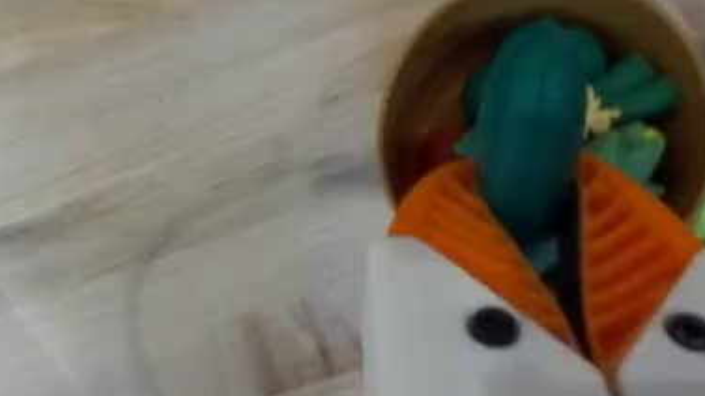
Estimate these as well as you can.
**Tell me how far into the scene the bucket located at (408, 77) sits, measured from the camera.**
The bucket located at (408, 77) sits about 0.34 meters away.

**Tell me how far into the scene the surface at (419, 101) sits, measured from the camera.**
The surface at (419, 101) sits about 0.37 meters away.

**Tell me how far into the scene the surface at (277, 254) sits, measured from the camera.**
The surface at (277, 254) sits about 0.39 meters away.

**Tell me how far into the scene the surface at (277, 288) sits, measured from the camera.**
The surface at (277, 288) sits about 0.39 meters away.

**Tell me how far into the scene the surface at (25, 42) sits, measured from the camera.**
The surface at (25, 42) sits about 0.44 meters away.

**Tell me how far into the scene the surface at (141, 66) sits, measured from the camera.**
The surface at (141, 66) sits about 0.43 meters away.

